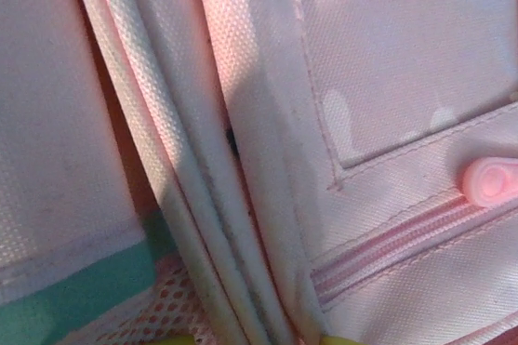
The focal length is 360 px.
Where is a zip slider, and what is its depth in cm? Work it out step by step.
Location: (492, 180)
Endpoints: (505, 158), (505, 202)
Size in the image = 202 - 158 = 44 px
Physical size ~ 1.3 cm
Distance = focal length * physical size / size in the image = 360 * 1.3 / 44 = 10.6 cm
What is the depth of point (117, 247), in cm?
7.5
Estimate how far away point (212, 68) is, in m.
0.077
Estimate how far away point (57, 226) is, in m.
0.068
